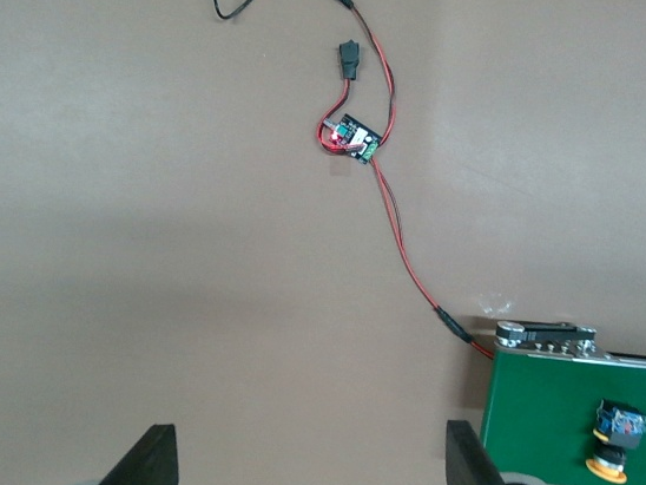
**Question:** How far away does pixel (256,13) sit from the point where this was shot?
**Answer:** 499 mm

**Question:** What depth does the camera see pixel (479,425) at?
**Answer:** 553 mm

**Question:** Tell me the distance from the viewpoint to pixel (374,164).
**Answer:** 515 mm

